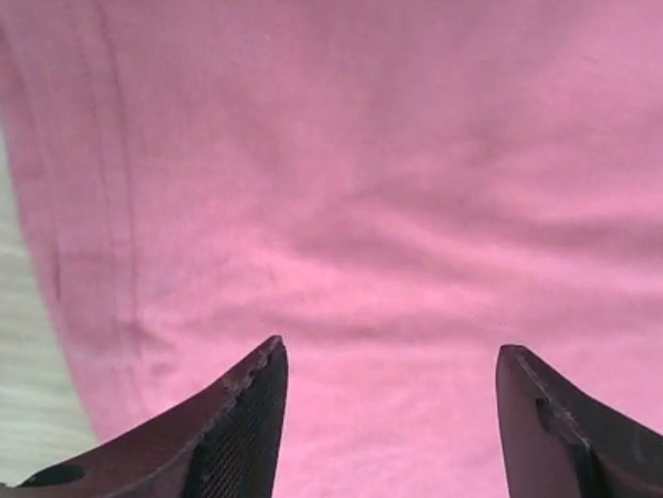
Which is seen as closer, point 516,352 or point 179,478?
point 179,478

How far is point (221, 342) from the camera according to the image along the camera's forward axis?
221mm

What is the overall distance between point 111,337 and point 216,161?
7.5 centimetres

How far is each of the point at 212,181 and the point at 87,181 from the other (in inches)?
1.32

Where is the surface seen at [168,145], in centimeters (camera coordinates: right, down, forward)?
(-4.3, -2.7, 18.0)

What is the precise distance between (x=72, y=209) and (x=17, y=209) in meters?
0.015

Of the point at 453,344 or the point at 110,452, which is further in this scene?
the point at 453,344

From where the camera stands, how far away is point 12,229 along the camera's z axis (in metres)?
0.195

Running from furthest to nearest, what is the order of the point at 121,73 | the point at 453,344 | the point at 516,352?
the point at 453,344, the point at 121,73, the point at 516,352

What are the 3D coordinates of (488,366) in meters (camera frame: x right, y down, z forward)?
(0.057, 0.043, 0.232)

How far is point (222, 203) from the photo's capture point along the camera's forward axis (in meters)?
0.191

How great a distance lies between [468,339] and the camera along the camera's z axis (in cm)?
22.4

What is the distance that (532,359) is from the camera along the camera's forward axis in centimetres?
12.9

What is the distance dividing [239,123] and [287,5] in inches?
1.31

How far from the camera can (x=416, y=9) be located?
0.523 ft

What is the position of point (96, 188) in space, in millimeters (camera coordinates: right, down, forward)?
(-64, -16, 187)

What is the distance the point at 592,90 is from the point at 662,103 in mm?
22

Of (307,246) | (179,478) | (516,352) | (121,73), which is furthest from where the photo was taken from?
(307,246)

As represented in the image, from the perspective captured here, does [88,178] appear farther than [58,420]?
No

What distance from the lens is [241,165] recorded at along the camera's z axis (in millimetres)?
184

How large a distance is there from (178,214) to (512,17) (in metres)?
0.106

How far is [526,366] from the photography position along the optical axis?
0.123m

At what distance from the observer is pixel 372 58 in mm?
167
